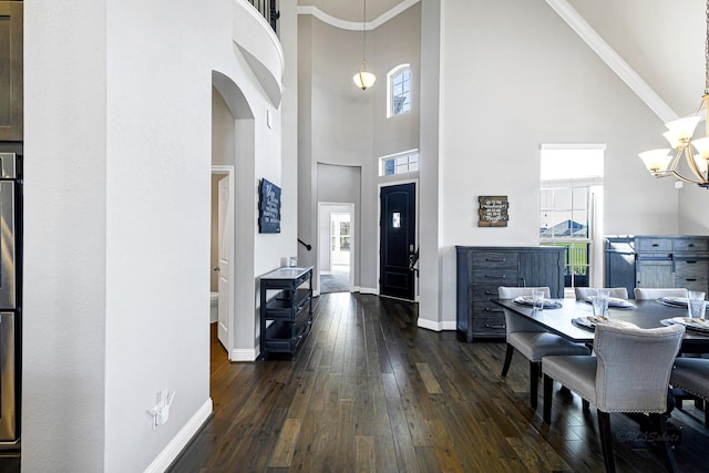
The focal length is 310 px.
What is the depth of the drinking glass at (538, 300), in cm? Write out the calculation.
Edge pixels: (538, 288), (538, 310)
True size ≈ 18.3 cm
Apparent size = 310 - 288 = 22 px
Distance = focal length × true size / apparent size = 310 × 18.3 / 22 = 257.9 cm
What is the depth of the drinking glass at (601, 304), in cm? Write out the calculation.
Edge pixels: (602, 288), (599, 316)
True size ≈ 20.4 cm
Apparent size = √((602 - 599)² + (316 - 288)²) = 28 px
Distance = focal length × true size / apparent size = 310 × 20.4 / 28 = 225.9 cm
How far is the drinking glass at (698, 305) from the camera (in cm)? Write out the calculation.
Edge pixels: (696, 291), (696, 319)
True size ≈ 19.6 cm
Apparent size = 319 - 291 = 28 px
Distance = focal length × true size / apparent size = 310 × 19.6 / 28 = 217.0 cm
